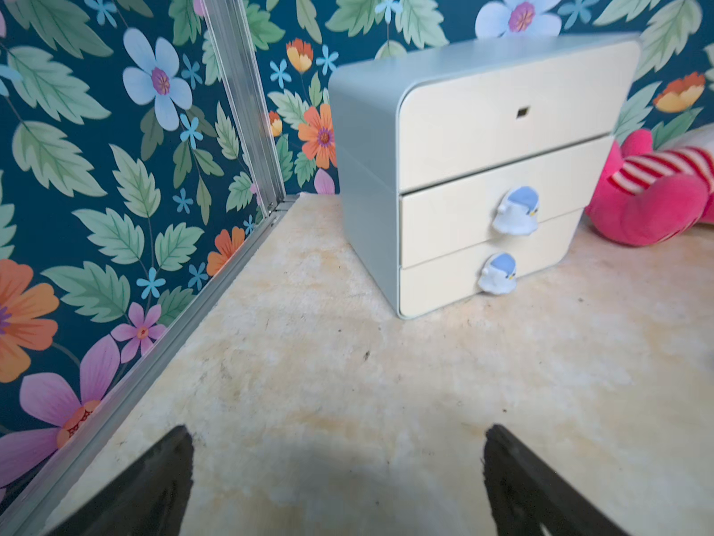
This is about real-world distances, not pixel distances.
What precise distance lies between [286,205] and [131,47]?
26.1 cm

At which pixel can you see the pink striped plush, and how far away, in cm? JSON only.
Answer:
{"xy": [680, 194], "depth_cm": 24.5}

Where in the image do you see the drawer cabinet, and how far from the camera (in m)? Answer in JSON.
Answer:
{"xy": [484, 177], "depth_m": 0.197}

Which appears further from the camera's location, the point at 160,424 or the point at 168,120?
the point at 168,120

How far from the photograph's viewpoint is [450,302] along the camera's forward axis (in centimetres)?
25.7

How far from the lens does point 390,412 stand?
19.9 centimetres

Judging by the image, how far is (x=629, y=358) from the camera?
0.692 ft

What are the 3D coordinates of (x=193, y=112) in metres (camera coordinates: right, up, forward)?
(-0.203, 0.180, 0.366)

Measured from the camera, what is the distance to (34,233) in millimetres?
230

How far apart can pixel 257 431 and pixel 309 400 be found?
0.038 meters

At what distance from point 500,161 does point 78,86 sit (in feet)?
1.136

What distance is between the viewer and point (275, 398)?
0.713 feet

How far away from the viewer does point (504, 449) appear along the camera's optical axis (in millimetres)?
87

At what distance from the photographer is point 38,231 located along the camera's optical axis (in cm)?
23.2

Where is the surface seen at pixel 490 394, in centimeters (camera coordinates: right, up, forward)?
(8.9, -7.9, 20.2)

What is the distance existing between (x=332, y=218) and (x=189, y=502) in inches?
15.19

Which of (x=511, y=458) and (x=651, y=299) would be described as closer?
(x=511, y=458)

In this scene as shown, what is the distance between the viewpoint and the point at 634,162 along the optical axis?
0.933 ft

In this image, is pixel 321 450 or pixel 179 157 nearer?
pixel 321 450
